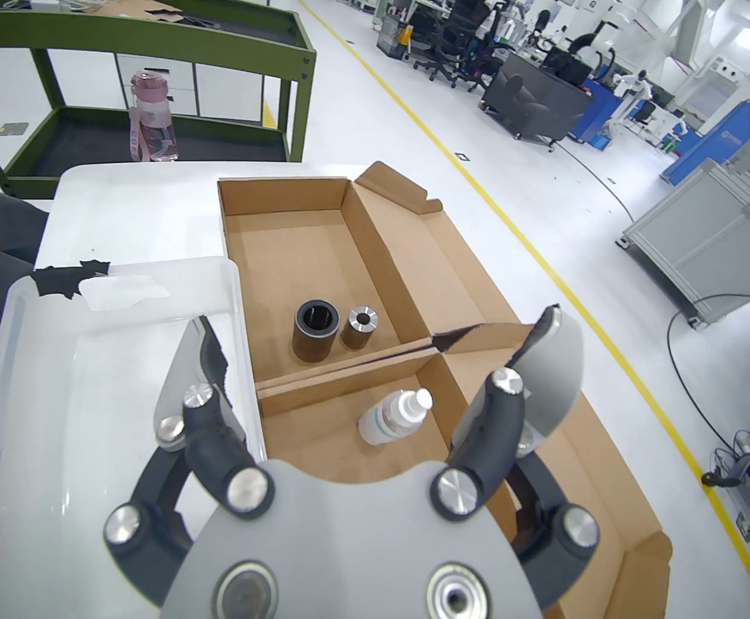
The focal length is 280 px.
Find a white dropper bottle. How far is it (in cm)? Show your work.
Pixel: (390, 419)
Opposite edges: (384, 396), (408, 436)
Span in pixels = √((408 - 384)² + (436 - 396)²) = 47 px
True span ≈ 4.3 cm
Distance = focal length · true span / span in pixels = 280 · 4.3 / 47 = 25.6 cm
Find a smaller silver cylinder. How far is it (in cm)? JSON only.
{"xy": [359, 327], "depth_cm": 34.9}
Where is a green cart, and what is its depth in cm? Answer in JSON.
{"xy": [159, 35], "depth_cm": 42.2}
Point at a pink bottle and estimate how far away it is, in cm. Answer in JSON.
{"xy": [148, 116], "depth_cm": 67.4}
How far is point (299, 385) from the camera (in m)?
0.278
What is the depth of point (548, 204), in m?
2.333
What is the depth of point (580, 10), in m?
2.471
